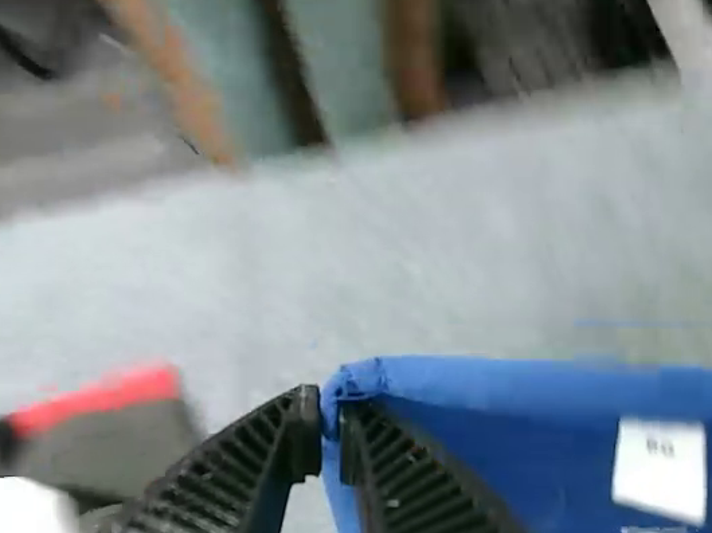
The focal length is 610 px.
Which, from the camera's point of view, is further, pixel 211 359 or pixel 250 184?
pixel 250 184

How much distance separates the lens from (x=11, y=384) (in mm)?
392

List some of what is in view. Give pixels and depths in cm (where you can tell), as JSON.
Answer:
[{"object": "red garment", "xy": [102, 394], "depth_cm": 37.5}, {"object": "small white label", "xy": [660, 469]}]

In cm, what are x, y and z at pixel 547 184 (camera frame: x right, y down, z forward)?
(12.1, -5.2, 39.2)

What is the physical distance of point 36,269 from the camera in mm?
430

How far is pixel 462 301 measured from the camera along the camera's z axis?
0.365 meters

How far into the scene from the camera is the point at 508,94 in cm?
133.2

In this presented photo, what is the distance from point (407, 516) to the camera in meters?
0.087

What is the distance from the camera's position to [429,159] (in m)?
0.417

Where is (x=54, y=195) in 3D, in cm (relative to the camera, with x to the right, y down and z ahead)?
(-70.3, -16.6, 142.5)

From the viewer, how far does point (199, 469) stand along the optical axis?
9.8 centimetres

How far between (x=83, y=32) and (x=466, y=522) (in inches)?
72.81

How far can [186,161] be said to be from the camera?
141.7 centimetres

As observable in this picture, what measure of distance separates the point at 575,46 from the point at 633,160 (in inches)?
42.74

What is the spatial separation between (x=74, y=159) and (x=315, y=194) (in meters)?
1.251

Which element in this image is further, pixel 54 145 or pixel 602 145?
pixel 54 145

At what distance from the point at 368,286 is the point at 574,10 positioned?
1275 mm

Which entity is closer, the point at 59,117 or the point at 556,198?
the point at 556,198
